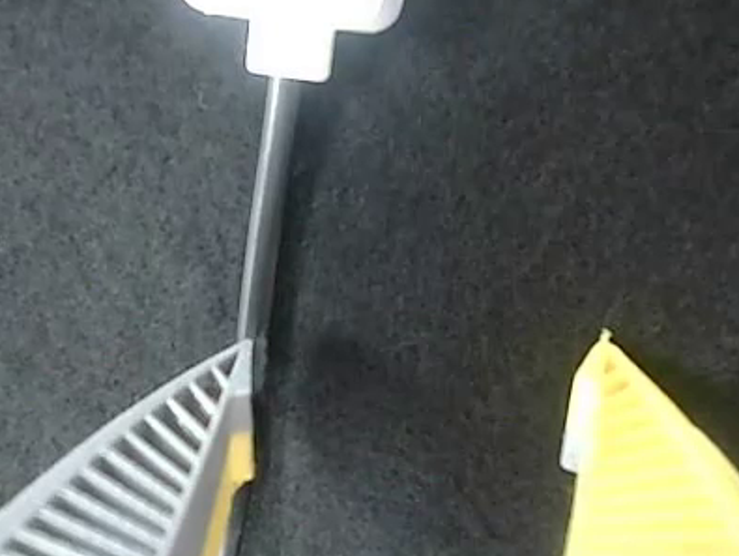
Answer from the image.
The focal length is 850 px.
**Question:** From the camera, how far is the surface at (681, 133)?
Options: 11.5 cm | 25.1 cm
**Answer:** 11.5 cm

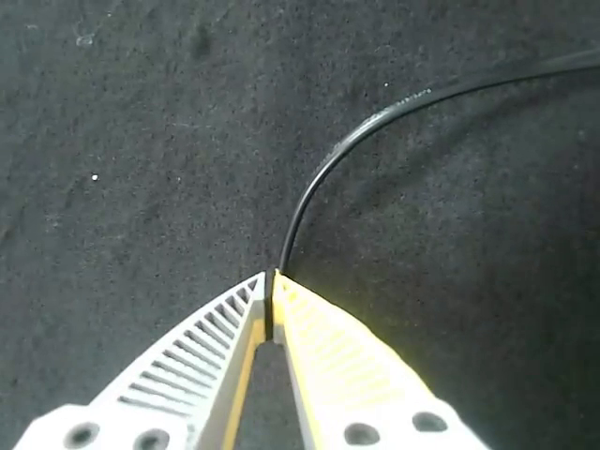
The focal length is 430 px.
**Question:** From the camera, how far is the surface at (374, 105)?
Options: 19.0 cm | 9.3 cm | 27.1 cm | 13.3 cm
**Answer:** 13.3 cm

